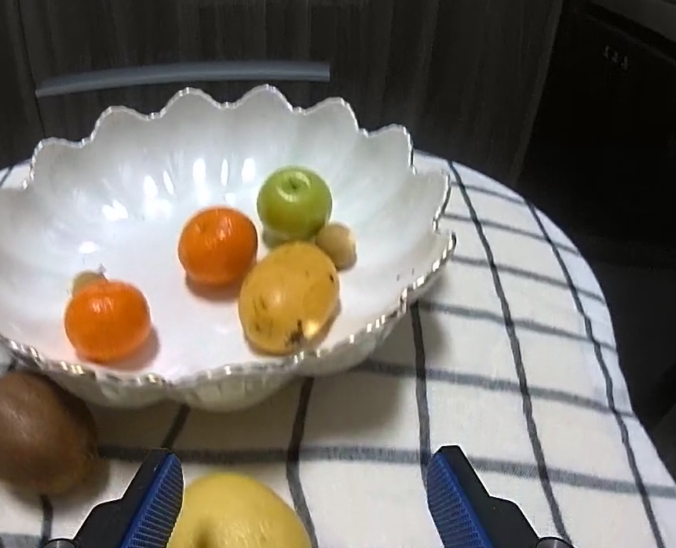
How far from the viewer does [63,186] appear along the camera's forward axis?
304mm

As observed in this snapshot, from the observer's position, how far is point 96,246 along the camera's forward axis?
30.6cm

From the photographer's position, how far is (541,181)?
863 millimetres

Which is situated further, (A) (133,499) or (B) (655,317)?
(B) (655,317)

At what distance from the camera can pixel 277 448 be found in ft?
0.711

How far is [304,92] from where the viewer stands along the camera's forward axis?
2.818 feet

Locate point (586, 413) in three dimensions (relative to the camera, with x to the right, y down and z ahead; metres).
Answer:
(0.143, 0.075, 0.242)

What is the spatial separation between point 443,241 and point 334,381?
9.1 centimetres

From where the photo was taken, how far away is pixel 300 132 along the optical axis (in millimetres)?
363

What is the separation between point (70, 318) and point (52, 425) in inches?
2.55

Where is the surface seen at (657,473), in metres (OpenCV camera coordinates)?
(0.182, 0.104, 0.211)

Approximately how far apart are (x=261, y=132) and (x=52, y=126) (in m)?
0.733

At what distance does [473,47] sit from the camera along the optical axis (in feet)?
2.633

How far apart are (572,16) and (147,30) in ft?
2.430

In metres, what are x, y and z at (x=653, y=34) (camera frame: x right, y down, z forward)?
(0.419, -0.328, 0.484)

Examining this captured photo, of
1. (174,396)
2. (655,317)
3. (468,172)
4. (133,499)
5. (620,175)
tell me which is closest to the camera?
(133,499)

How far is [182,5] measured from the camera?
729 mm

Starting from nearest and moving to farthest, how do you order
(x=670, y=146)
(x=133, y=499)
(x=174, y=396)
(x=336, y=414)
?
(x=133, y=499), (x=174, y=396), (x=336, y=414), (x=670, y=146)

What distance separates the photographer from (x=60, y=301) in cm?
26.0

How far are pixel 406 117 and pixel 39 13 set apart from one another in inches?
28.93

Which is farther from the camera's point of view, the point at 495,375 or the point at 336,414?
the point at 495,375

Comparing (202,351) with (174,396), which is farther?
(202,351)

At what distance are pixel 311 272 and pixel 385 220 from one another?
0.081 meters
